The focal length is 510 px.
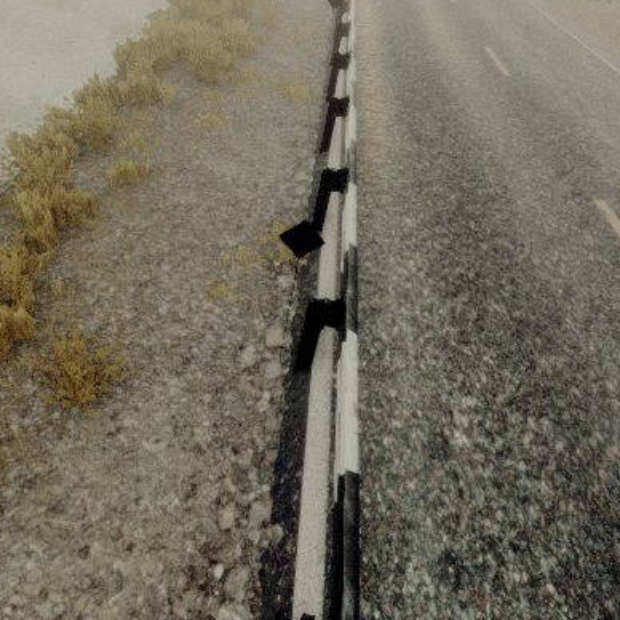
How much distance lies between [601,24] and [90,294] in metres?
21.1

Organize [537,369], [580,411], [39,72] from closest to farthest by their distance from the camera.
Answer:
[580,411]
[537,369]
[39,72]

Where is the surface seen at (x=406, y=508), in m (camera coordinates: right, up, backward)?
(0.62, -1.26, -3.46)

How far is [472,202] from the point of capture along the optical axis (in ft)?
21.2

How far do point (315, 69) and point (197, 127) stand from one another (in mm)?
3843

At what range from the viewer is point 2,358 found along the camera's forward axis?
3.95 metres

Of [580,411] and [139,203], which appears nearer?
[580,411]

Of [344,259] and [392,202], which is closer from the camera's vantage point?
[344,259]

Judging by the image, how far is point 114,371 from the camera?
13.3 ft

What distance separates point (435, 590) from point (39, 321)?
3.56m

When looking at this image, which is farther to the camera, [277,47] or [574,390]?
[277,47]

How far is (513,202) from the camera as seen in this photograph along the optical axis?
6594mm

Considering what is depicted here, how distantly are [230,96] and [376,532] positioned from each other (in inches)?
289

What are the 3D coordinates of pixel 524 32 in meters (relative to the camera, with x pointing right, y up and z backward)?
(6.23, 8.09, -14.37)

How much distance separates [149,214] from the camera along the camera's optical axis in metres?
5.61

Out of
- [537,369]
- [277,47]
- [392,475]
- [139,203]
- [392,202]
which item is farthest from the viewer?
[277,47]

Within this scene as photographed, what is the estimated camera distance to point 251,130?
7.57 metres

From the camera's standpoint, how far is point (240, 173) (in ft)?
21.6

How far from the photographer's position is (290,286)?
5073mm

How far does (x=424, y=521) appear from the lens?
3.41 meters

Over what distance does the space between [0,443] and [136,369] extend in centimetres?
103

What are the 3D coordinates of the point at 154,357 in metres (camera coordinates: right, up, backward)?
(-1.29, -0.37, -4.22)

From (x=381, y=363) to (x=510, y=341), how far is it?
1.28 meters
